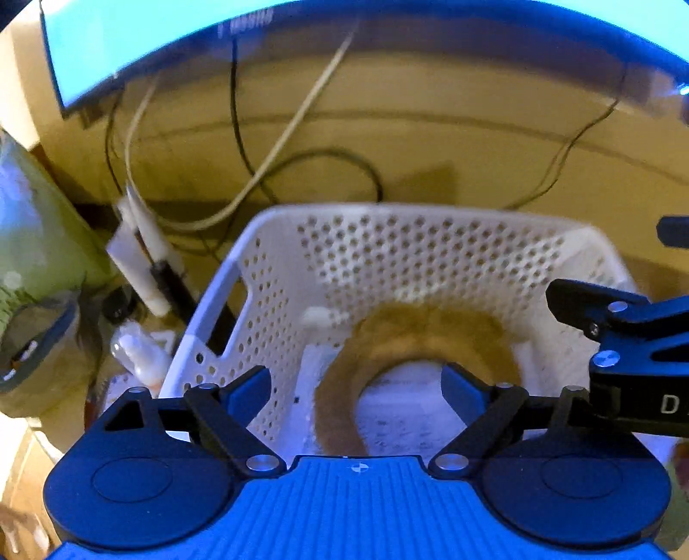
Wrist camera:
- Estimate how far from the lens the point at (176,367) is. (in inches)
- 6.8 inches
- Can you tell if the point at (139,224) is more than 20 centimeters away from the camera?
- Yes
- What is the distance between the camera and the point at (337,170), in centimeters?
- 34.1 centimeters
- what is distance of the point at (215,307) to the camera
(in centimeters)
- 21.4 centimeters
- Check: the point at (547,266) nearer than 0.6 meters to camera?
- Yes
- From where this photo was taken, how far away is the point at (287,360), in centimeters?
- 31.7 centimeters
